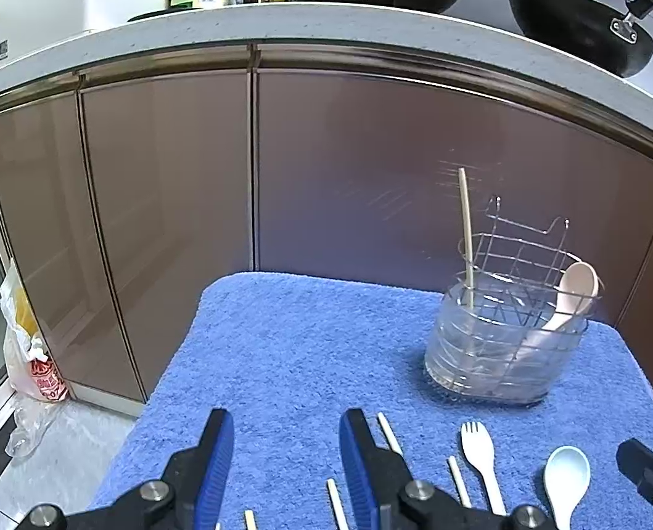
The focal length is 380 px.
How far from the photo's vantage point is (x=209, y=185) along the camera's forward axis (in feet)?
1.488

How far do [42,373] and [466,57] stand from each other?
990 mm

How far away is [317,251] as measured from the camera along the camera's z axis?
0.481 metres

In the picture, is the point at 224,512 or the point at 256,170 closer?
the point at 224,512

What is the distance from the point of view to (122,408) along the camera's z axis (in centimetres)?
72.4

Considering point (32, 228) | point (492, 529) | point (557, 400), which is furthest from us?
point (32, 228)

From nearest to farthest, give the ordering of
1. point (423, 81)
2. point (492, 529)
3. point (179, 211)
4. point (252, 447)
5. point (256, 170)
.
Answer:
point (492, 529), point (252, 447), point (423, 81), point (256, 170), point (179, 211)

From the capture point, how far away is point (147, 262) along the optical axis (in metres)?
0.521

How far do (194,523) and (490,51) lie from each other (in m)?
0.438

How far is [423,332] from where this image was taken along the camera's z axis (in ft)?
1.333

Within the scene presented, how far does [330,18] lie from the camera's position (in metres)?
0.337

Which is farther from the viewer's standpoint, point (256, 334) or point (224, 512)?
point (256, 334)

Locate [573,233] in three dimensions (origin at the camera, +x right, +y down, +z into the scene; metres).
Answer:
(0.319, -0.051, 0.414)

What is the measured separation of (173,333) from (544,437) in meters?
0.550

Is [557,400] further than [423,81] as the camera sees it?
No

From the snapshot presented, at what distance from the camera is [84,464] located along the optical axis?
614mm

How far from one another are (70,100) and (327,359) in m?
0.487

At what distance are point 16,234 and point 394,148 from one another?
656mm

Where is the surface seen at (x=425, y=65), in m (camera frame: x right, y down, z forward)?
(0.109, -0.216, 0.356)

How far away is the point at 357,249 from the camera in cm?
47.3

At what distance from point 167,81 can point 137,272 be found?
29.4 cm

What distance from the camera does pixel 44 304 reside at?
1.979 feet

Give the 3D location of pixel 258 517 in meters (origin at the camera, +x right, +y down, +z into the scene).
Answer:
(-0.043, 0.168, 0.210)
